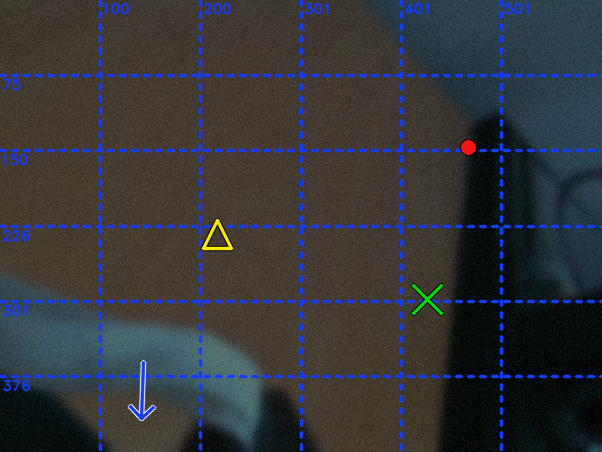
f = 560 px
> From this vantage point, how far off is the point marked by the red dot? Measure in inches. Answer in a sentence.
The camera sees the point marked by the red dot at a depth of 22.3 inches.
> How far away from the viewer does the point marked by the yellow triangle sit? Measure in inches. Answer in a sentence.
By my estimate, the point marked by the yellow triangle is 10.2 inches from the camera.
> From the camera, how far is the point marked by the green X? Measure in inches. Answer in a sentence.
From the viewpoint of this photo, the point marked by the green X is 14.2 inches away.
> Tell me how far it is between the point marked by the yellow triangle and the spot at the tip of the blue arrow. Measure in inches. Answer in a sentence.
In the real scene, the point marked by the yellow triangle and the spot at the tip of the blue arrow are separated by 3.7 inches, point to point.
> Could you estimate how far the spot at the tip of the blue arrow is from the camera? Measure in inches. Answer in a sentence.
The distance between the lens and the spot at the tip of the blue arrow is 7.5 inches.
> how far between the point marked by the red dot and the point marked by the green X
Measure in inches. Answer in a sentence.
From the point marked by the red dot to the point marked by the green X it is 10.0 inches.
